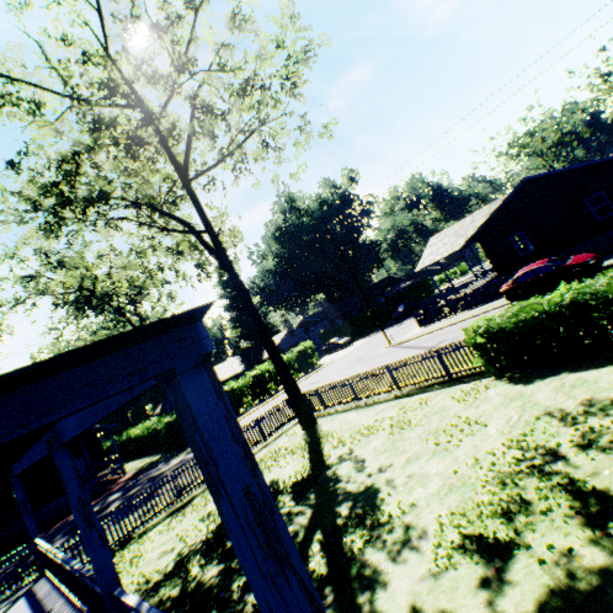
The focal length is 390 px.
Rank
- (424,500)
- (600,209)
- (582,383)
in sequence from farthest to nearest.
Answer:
1. (600,209)
2. (582,383)
3. (424,500)

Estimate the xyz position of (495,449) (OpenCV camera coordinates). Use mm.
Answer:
(4017, 3040, 9156)

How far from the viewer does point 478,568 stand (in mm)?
6188

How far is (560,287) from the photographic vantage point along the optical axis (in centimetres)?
1224

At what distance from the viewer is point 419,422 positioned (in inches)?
511

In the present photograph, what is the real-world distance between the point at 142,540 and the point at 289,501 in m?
6.68

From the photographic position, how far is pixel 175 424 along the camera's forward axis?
34.4 meters

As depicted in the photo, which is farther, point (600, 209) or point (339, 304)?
point (339, 304)

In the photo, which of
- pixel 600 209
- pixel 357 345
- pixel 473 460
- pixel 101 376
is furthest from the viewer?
pixel 357 345

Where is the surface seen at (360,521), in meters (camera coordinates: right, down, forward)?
(1.08, 4.50, 8.90)

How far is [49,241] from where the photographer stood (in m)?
38.4

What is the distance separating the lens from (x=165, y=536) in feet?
46.6

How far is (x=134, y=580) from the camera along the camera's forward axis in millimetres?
11699

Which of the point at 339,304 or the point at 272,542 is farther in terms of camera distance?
the point at 339,304

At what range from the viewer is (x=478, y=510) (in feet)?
24.4

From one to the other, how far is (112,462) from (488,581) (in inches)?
1509

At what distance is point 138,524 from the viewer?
16.2 m

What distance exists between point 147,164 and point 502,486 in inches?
707

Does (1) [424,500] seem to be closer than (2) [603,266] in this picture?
Yes

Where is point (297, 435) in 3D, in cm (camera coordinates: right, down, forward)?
(-53, 597, 1916)

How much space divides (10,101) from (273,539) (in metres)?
17.7

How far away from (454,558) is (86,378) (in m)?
6.69

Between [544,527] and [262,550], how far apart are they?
582 cm
